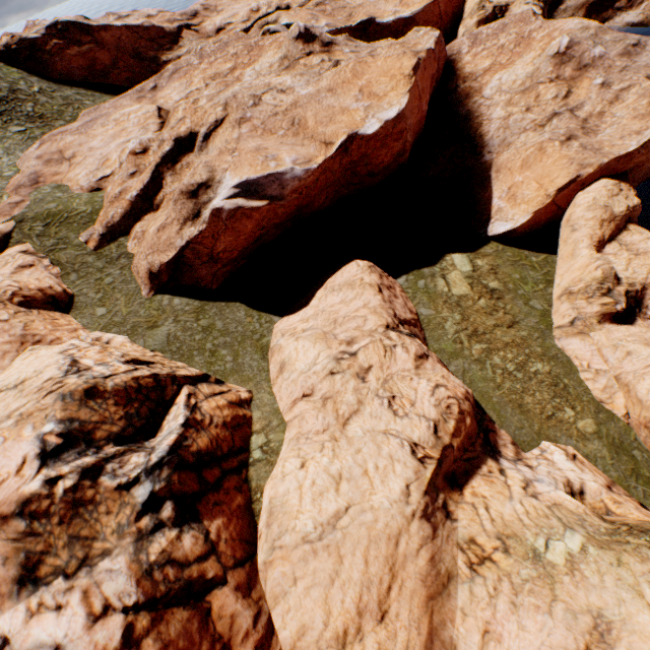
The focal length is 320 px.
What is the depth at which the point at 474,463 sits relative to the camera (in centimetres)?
1438

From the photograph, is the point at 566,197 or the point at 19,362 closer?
the point at 19,362

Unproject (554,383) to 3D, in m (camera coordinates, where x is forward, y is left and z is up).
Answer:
(19.06, -13.43, -3.43)

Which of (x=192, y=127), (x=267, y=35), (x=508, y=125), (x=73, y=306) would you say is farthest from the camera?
(x=267, y=35)

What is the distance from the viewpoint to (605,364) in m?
19.1

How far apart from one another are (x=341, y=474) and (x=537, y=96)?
126 ft

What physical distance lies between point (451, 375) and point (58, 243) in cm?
2938

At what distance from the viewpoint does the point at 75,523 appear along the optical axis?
407 inches

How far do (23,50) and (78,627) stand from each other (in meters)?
64.5

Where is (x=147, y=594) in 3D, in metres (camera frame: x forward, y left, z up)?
(9.88, 5.38, -8.19)

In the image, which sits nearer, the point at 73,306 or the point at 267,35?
the point at 73,306

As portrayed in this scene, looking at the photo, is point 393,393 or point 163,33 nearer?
point 393,393

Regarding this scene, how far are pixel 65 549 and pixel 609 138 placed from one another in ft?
131

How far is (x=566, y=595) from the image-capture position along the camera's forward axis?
10.6 metres

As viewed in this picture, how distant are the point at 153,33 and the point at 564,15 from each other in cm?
6255

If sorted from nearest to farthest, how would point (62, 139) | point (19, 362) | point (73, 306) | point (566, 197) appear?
point (19, 362) → point (73, 306) → point (566, 197) → point (62, 139)

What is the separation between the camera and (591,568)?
35.4 ft

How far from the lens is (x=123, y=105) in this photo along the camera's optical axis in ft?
122

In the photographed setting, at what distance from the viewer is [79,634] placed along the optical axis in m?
8.98

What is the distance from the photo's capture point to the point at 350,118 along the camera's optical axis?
2516cm

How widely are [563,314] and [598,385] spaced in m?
4.97

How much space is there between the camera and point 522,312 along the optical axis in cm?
2253

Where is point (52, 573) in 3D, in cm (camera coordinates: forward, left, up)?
(990, 831, -756)
